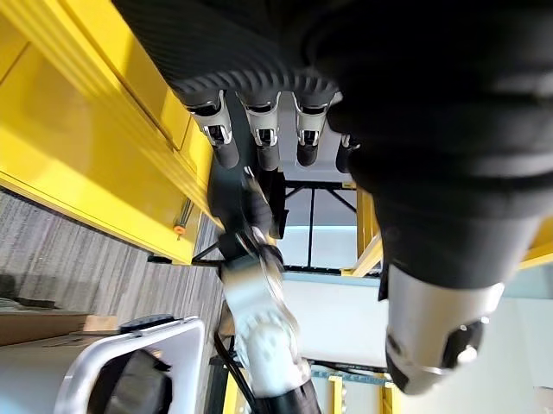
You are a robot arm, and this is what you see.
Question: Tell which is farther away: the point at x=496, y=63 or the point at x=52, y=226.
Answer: It's the point at x=52, y=226.

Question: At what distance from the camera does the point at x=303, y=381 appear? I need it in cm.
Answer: Somewhere near 25 cm.

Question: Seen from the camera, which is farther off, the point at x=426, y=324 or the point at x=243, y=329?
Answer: The point at x=243, y=329, I'd say.

